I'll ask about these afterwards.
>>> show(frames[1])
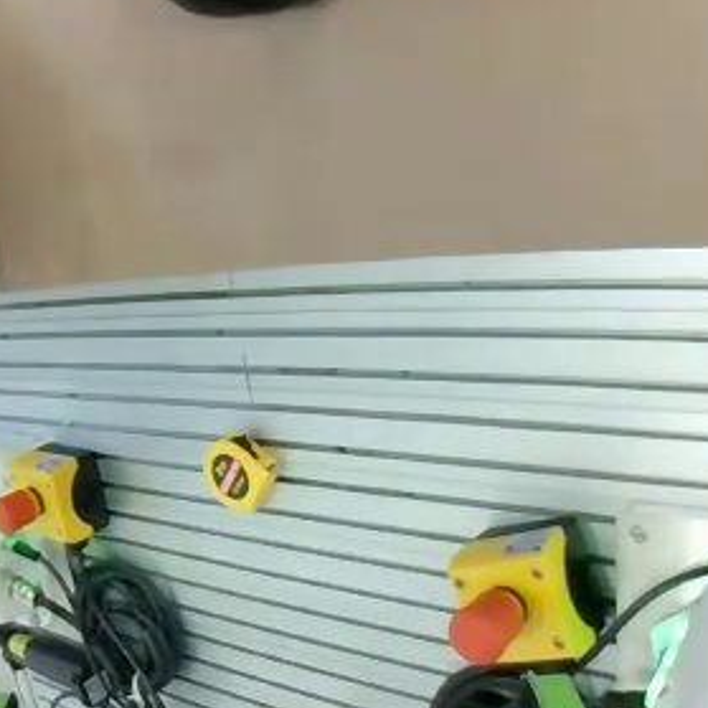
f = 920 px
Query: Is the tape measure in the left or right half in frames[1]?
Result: left
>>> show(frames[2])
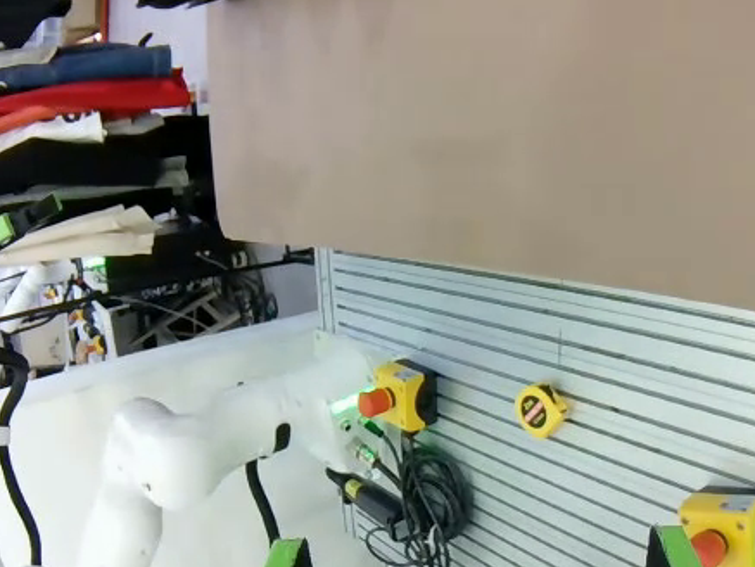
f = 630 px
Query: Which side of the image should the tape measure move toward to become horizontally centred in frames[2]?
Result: left
